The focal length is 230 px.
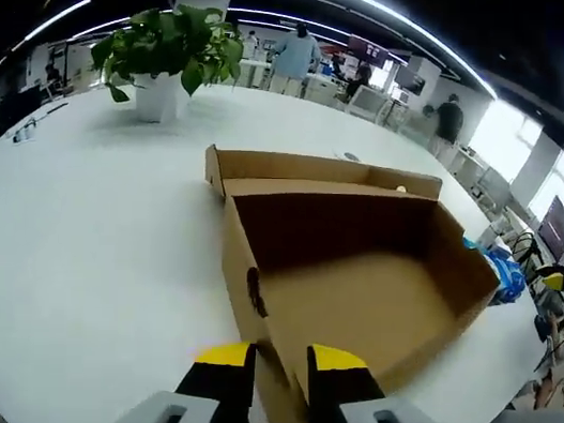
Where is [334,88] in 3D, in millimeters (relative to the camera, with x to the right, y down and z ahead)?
(675, -1639, 2600)

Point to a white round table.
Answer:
(70, 229)

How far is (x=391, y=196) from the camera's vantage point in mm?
231

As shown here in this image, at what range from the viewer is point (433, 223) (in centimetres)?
27.3

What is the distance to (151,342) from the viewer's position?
13.7 cm

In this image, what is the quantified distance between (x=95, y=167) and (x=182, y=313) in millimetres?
308

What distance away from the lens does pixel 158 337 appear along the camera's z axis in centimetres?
14.2

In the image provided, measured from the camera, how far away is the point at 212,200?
0.928 feet

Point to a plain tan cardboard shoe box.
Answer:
[359, 284]

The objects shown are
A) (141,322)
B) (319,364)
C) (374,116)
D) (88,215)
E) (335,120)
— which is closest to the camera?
(319,364)

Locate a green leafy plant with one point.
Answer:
(170, 42)

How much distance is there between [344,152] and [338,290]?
41.0cm

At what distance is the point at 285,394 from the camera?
0.267 feet

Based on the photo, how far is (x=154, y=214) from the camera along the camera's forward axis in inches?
9.47

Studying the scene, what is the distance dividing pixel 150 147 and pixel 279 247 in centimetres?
32.4

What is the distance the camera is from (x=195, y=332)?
0.510 ft

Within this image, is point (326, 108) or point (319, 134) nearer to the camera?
point (319, 134)

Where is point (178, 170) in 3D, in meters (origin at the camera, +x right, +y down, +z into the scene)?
(-0.158, -0.066, 0.317)

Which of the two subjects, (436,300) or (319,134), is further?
(319,134)

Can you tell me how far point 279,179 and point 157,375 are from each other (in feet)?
0.894
